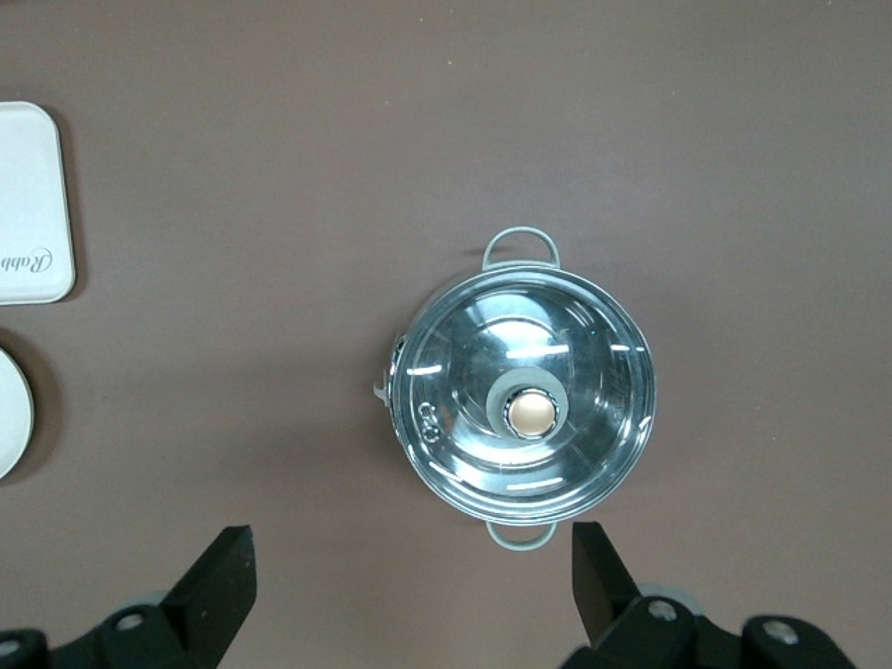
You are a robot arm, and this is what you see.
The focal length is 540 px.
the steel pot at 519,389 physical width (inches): 9.9
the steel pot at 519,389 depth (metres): 0.450
